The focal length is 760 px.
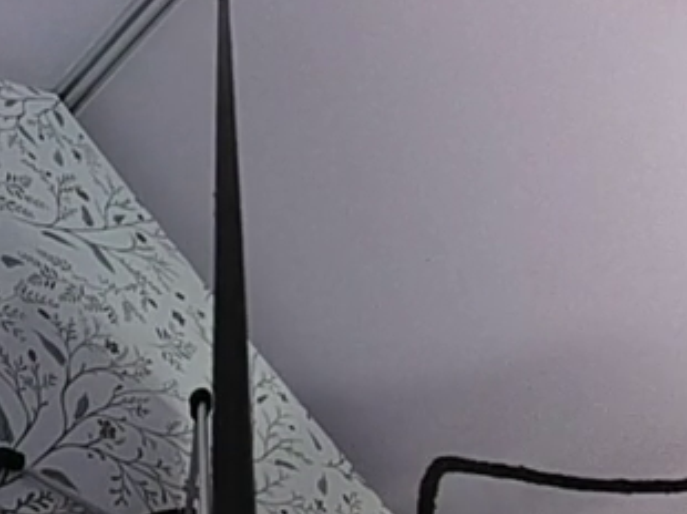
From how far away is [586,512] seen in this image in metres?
0.76

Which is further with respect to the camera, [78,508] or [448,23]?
[448,23]

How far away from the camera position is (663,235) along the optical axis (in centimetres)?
71.7

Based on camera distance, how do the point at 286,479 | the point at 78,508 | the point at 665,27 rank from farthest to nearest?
the point at 665,27 → the point at 286,479 → the point at 78,508

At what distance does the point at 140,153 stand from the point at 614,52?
0.54 meters

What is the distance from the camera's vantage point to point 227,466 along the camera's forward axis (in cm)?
10.3

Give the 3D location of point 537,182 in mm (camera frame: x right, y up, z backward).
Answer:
(196, 72, -744)

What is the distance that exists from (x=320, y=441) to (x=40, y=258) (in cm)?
32.5

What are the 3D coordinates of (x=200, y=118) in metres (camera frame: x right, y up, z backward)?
(-0.160, 0.155, -0.826)

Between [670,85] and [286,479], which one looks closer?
[286,479]

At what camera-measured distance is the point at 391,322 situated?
78.4 cm

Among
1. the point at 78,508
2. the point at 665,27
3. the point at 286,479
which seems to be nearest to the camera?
the point at 78,508

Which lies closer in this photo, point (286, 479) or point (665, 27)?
point (286, 479)

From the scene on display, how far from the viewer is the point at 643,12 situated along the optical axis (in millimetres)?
710

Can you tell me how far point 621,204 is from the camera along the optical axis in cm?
72.6

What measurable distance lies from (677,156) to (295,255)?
1.348ft

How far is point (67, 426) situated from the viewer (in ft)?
1.43

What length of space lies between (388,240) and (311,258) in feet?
0.28

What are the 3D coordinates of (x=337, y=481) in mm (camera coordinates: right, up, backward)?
(-2, -210, -687)

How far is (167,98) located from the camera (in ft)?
2.74

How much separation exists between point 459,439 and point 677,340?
0.24 m

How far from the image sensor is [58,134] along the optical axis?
28.73 inches

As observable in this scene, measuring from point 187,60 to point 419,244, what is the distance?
1.100ft
